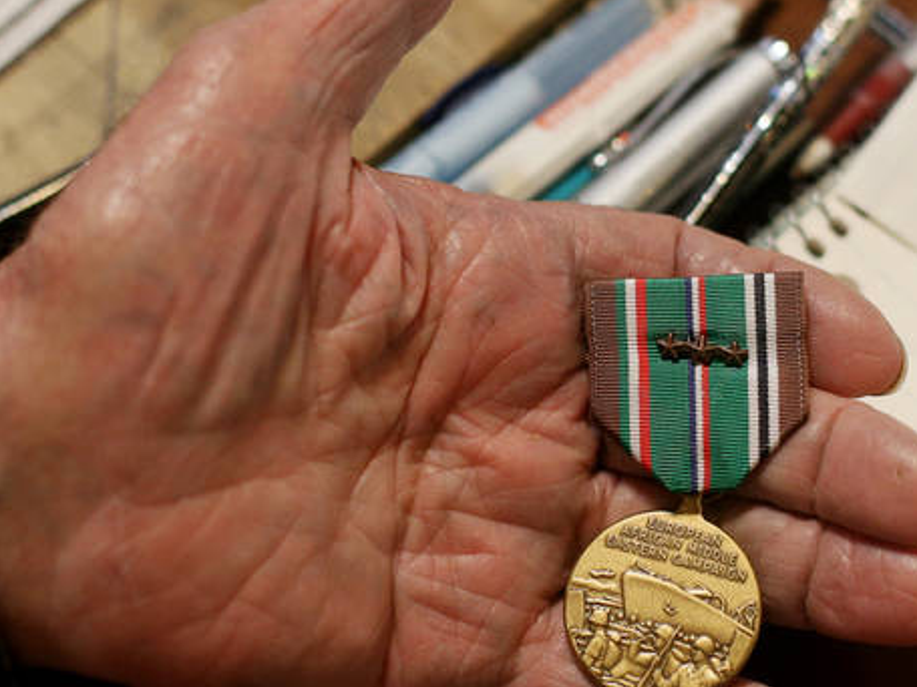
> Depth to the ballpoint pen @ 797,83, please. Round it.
29 centimetres
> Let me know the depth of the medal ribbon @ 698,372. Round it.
26 centimetres
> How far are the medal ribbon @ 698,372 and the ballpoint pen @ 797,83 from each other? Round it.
6 centimetres
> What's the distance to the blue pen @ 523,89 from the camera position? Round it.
30 centimetres
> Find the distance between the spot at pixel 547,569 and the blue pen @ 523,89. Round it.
9 centimetres
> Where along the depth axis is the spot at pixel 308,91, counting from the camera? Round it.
25 centimetres
